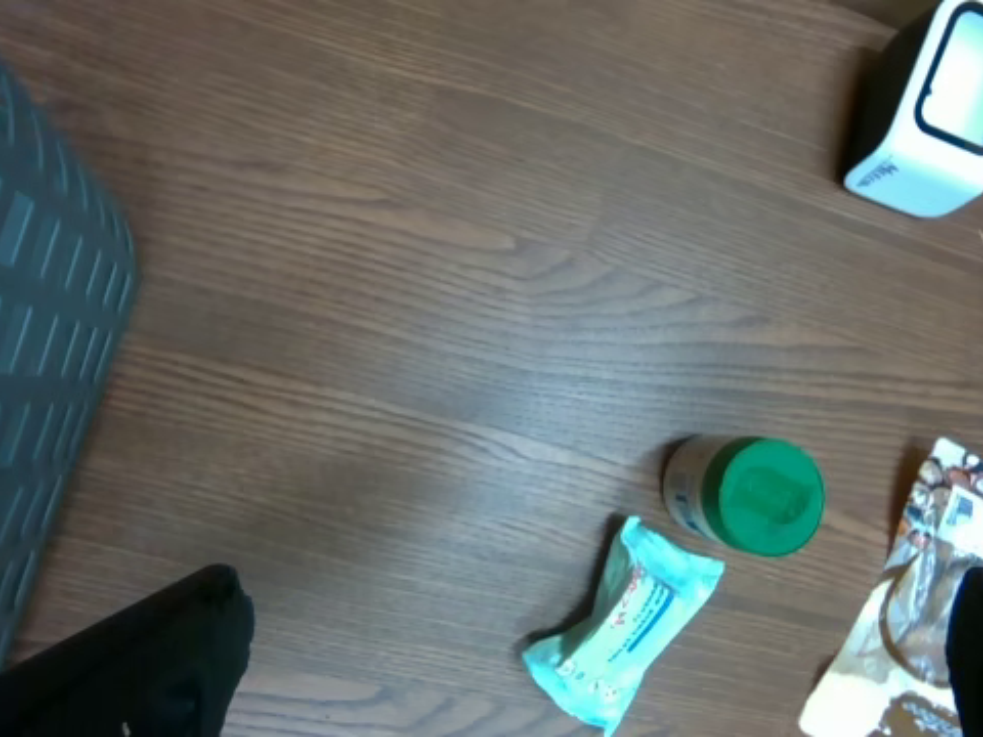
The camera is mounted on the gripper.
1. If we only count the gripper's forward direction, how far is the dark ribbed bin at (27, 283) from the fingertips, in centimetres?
approx. 16.9 centimetres
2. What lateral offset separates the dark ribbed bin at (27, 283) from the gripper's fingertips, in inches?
8.2 inches left
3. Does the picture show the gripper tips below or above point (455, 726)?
above
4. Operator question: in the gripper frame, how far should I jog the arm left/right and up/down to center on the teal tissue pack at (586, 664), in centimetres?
0.7 centimetres right; 25.3 centimetres down
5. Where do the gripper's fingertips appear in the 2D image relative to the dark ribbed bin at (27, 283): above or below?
below
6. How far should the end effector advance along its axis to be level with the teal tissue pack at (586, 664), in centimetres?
approx. 20.2 centimetres
